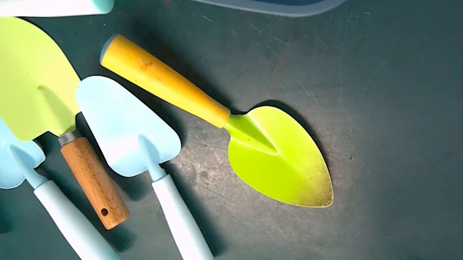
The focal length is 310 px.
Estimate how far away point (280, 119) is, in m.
0.26
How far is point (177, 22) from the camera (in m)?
0.25
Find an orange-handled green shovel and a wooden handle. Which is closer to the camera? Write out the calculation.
Orange-handled green shovel: at (276, 157), depth ~ 27.1 cm
Wooden handle: at (127, 58), depth ~ 22.1 cm
Comparison: 22.1 < 27.1
Closer to the camera: wooden handle
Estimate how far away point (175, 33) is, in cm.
24.9
